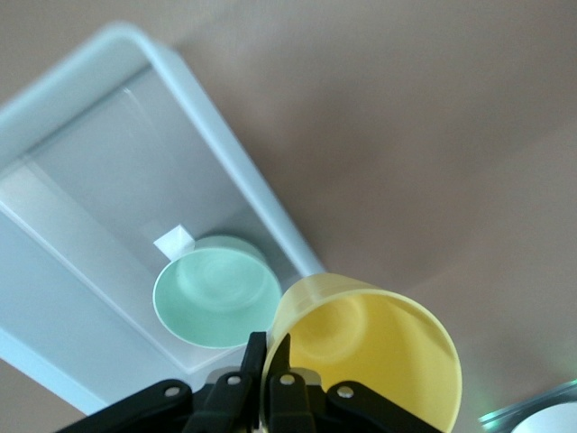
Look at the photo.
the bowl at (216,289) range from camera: 0.381m.
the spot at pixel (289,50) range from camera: 0.282m.
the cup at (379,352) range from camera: 0.198m.
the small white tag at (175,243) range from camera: 0.352m.
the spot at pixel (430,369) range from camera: 0.164m.
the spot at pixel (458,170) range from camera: 0.340m.
